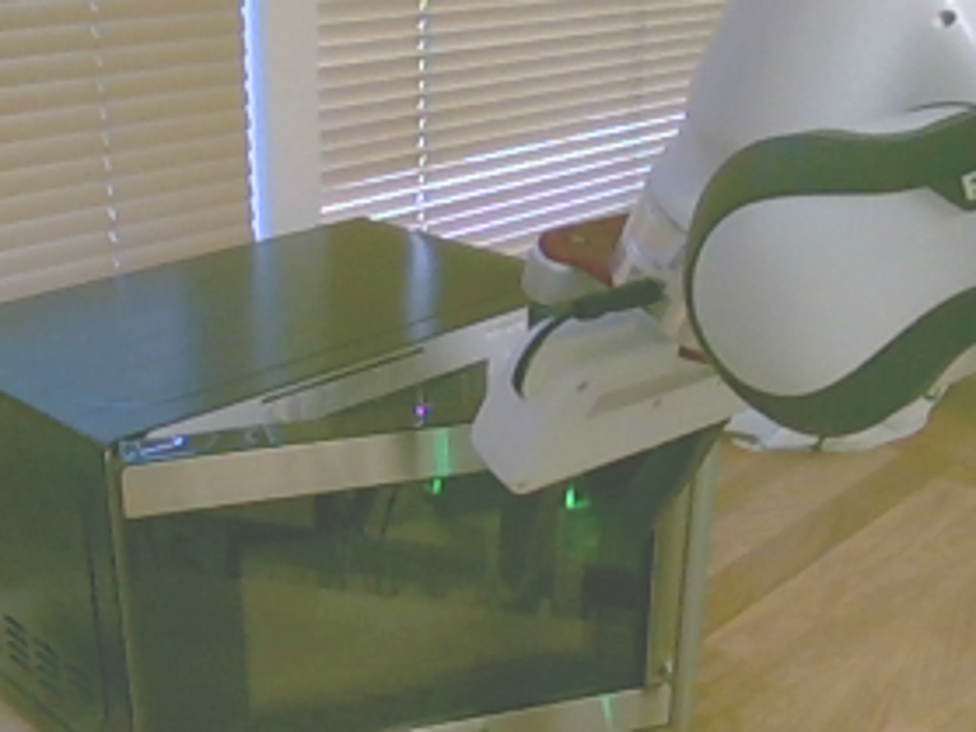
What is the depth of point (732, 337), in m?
0.456
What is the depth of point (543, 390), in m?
0.575
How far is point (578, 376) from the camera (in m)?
0.568
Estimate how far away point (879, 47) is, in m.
0.493
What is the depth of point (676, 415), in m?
0.643
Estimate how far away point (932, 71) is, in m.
0.494
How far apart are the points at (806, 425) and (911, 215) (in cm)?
8.3
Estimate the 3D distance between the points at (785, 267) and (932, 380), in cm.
5.6
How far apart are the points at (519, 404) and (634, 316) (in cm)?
6.2
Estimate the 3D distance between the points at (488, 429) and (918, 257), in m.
0.228
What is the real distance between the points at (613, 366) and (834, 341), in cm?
15.4
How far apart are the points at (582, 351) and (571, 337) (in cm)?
0.7
